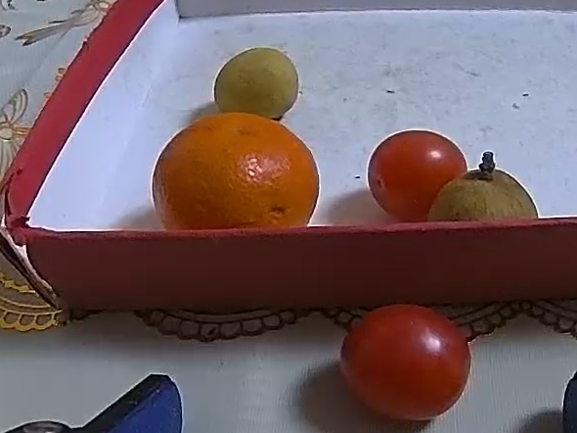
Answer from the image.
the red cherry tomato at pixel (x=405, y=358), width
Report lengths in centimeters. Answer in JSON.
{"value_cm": 2.8}
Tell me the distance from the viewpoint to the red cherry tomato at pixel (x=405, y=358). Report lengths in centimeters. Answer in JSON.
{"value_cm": 15.1}
